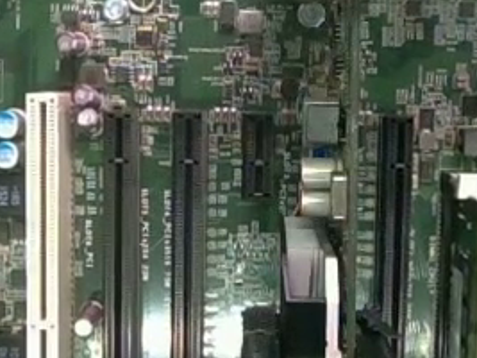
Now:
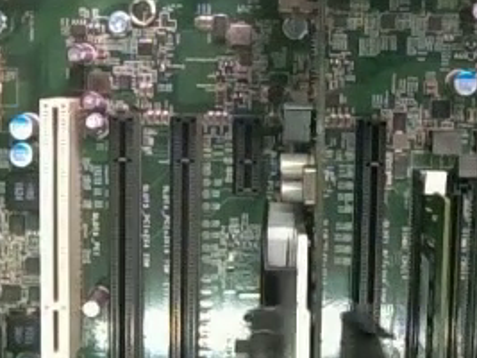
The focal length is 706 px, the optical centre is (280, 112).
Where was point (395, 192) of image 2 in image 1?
[422, 197]
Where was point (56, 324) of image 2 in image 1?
[44, 345]
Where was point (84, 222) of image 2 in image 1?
[76, 231]
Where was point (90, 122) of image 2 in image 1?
[82, 119]
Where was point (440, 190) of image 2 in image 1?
[475, 195]
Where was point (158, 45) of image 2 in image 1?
[158, 34]
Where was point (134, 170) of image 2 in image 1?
[132, 173]
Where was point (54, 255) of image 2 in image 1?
[41, 266]
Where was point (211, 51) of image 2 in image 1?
[218, 40]
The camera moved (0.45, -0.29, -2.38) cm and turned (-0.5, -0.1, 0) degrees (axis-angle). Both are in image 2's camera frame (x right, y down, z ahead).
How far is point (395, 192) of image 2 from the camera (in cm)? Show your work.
In image 1: (422, 197)
Lens distortion: small
Without the rotation = (422, 197) rotated by (0.5, 0.1, 0) degrees = (423, 191)
Disparity in x = 423 − 395 = 28 px
Pixels from centre = 423 − 280 = 143 px
Depth = (focal length × move right − pixels from centre × move ahead) ÷ disparity = (706 × 0.45 − 143 × (-2.38)) ÷ 28 = (317.7 − (-340.34)) ÷ 28 = 658.04 ÷ 28 = 23.5 cm
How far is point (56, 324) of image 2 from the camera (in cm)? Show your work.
In image 1: (44, 345)
Lens distortion: small
Without the rotation = (44, 345) rotated by (0.5, 0.1, 0) degrees = (46, 338)
Disparity in y = 338 − 324 = 14 px
Pixels from centre = 338 − 112 = 226 px
Depth = (focal length × move down − pixels from centre × move ahead) ÷ disparity = (706 × (-0.29) − 226 × (-2.38)) ÷ 14 = (-204.74 − (-537.88)) ÷ 14 = 333.14 ÷ 14 = 23.8 cm
